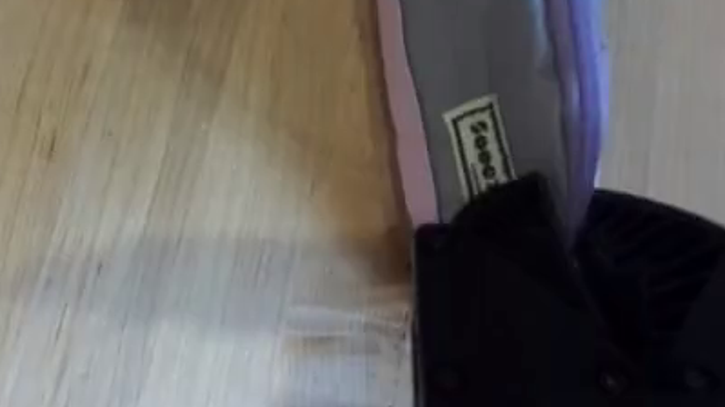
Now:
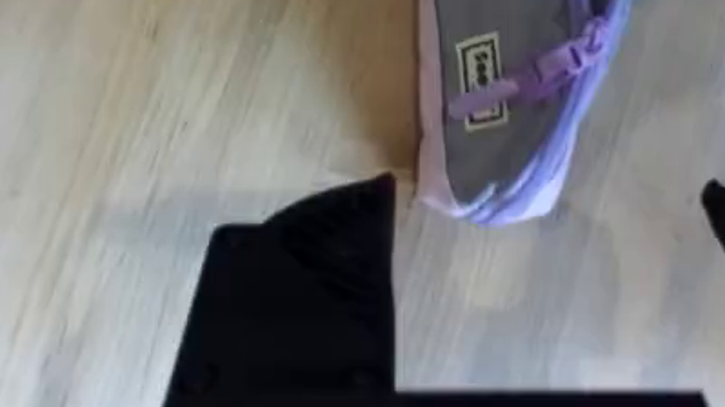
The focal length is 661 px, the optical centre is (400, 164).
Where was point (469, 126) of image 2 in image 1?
moved
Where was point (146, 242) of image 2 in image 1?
out of view
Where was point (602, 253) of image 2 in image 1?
hidden
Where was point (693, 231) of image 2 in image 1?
out of view
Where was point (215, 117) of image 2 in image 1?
[141, 248]
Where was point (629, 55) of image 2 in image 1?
[641, 107]
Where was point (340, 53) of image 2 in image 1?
[294, 146]
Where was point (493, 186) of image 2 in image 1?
moved
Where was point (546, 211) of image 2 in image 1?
hidden
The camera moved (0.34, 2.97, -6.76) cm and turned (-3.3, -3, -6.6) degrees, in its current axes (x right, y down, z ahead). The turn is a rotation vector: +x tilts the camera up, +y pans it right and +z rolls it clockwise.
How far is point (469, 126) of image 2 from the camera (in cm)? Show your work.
Same point in image 1: it moved, so can't triangulate
Estimated depth ≈ 28.4 cm
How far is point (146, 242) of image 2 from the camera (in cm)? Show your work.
Same point in image 1: out of view, so can't triangulate
Estimated depth ≈ 31.7 cm
